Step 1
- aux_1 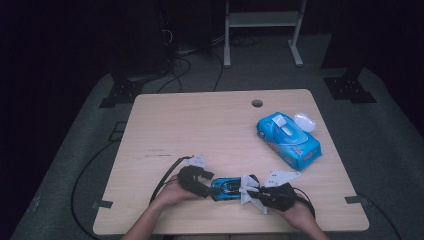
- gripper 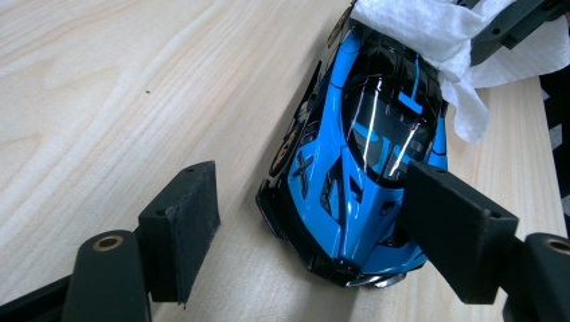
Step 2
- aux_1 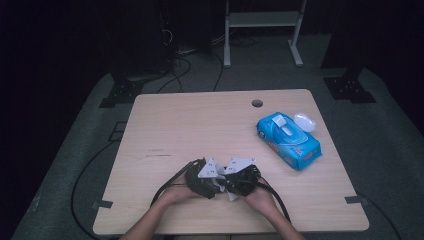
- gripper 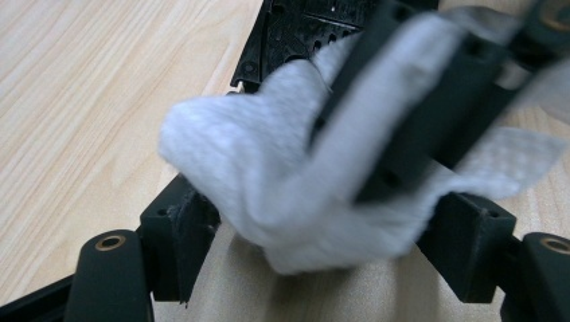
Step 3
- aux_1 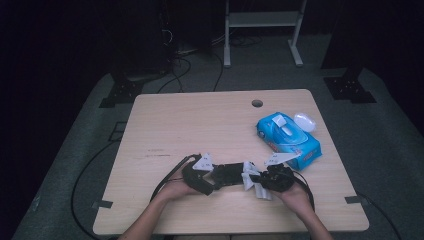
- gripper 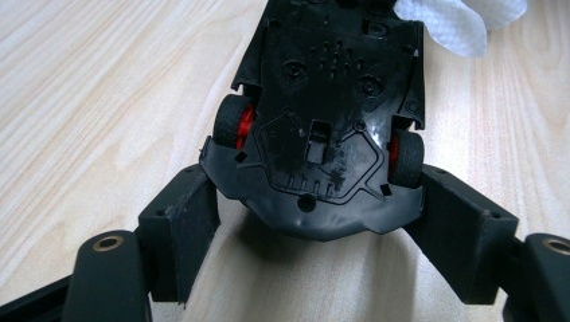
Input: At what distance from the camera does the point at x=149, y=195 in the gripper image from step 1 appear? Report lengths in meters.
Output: Depth: 0.104 m.
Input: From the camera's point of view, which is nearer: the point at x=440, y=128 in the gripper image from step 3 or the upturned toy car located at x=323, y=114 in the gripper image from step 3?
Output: The upturned toy car located at x=323, y=114 in the gripper image from step 3 is closer.
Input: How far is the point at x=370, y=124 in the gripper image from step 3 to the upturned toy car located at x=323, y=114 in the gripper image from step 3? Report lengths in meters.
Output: Straight line: 0.013 m.
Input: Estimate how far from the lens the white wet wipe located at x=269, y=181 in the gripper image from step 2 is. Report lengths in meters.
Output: That's 0.065 m.
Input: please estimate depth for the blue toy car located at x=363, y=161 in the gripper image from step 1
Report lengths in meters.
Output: Approximately 0.090 m.
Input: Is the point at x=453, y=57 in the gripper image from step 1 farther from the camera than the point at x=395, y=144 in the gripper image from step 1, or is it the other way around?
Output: The point at x=453, y=57 in the gripper image from step 1 is further away.
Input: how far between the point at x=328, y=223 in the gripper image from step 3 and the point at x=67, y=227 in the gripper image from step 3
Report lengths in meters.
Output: They're about 0.105 m apart.
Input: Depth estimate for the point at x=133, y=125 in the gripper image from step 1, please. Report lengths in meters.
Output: It's roughly 0.116 m from the lens.
